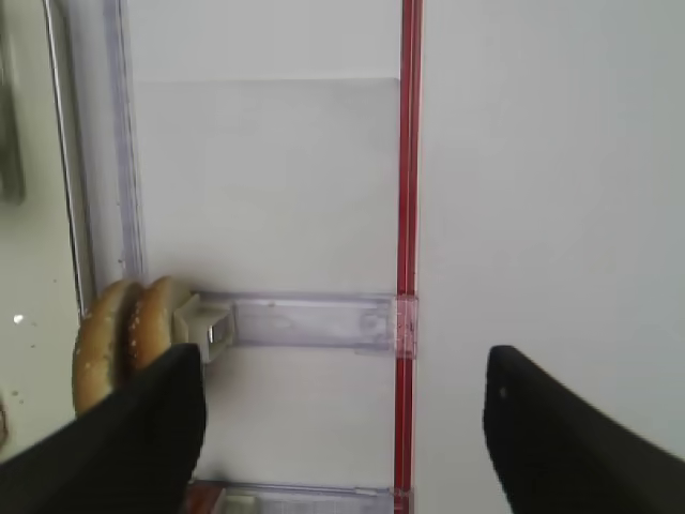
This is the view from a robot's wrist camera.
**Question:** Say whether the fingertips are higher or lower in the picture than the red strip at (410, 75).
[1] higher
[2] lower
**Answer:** 2

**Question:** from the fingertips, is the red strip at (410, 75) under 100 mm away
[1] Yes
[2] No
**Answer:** 2

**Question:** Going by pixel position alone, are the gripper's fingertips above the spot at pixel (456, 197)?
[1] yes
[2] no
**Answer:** 2

